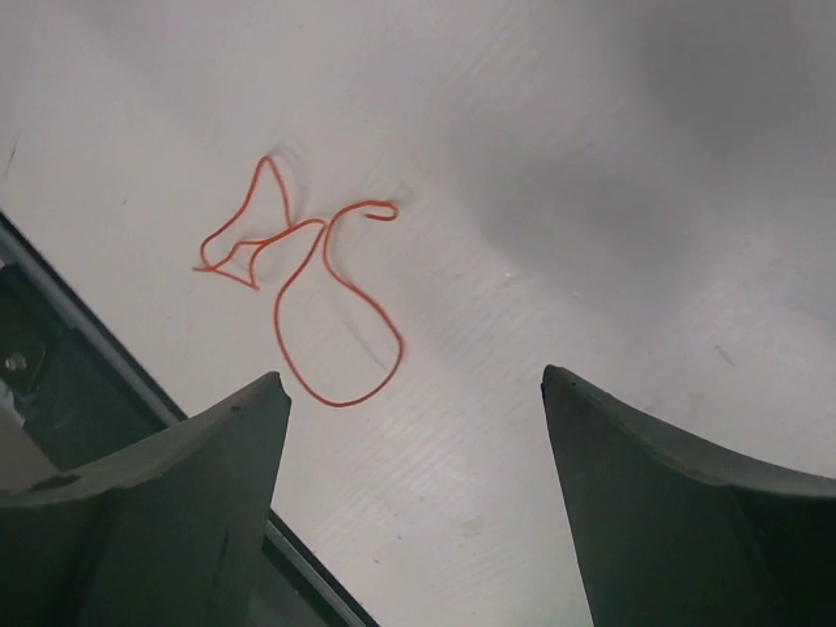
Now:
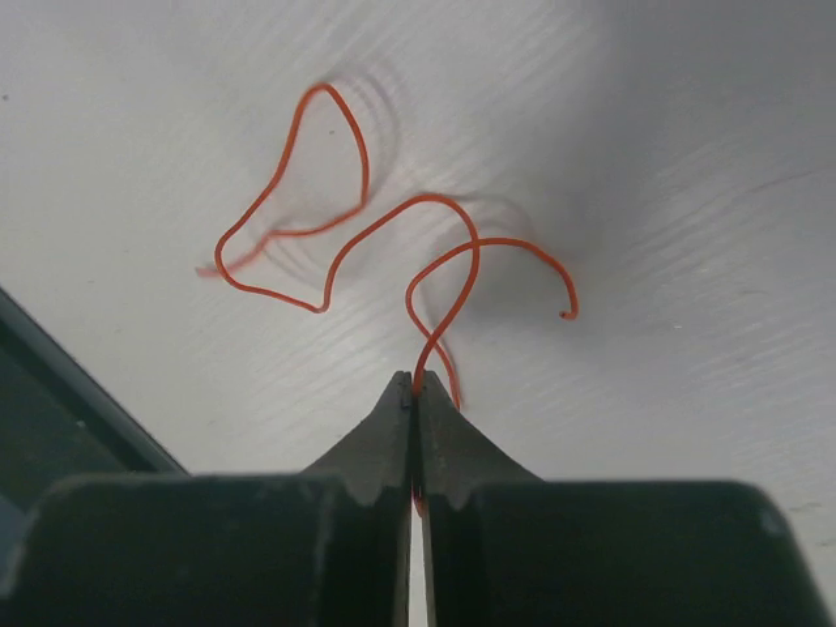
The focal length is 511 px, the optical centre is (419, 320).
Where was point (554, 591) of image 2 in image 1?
on the gripper
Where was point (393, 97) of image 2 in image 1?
[304, 159]
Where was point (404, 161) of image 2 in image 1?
[314, 196]
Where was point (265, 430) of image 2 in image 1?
hidden
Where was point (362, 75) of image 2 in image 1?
[286, 150]
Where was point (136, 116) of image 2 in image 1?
[167, 194]
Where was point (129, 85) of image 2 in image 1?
[163, 176]
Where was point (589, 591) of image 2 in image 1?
on the gripper
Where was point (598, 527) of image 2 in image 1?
on the gripper
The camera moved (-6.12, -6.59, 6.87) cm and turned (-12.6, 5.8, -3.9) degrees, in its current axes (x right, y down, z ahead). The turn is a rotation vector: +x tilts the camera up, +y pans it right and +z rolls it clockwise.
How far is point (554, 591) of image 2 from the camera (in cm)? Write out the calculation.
Match in image 1: it moves with the camera, so can't triangulate
Depth by eye ~ 2.9 cm
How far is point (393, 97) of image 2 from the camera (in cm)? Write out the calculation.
Match in image 1: (304, 159)
Lens distortion: small
Corrected for the turn = (304, 159) rotated by (12.6, -5.8, 3.9) degrees = (250, 6)
Parallax in x = 250 - 393 = -143 px
Pixels from centre = 250 - 419 = -169 px
Depth = (focal length * move right - pixels from centre * move ahead) / parallax = (511 * (-6.12) - (-169) * 6.87) / (-143) = (-3127.32 - (-1161.03)) / (-143) = -1966.29 / (-143) = 13.8 cm
